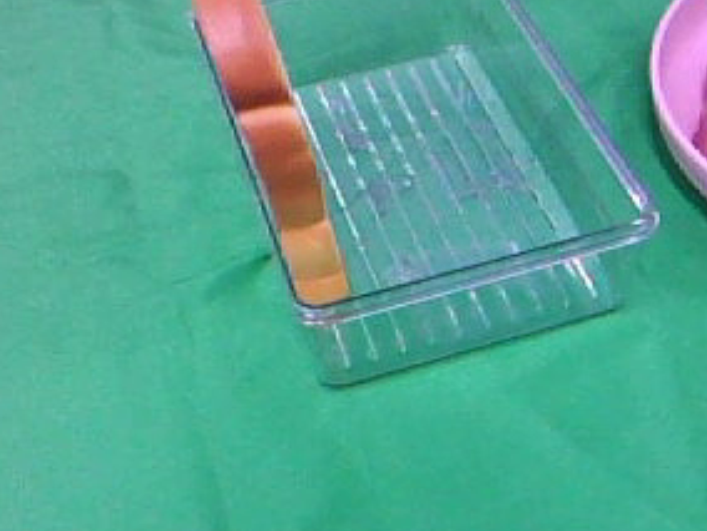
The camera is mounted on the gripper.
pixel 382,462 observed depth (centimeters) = 42
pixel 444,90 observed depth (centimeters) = 55
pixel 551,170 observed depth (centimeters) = 51
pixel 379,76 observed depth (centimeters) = 57
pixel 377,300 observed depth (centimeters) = 41
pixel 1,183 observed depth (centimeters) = 53
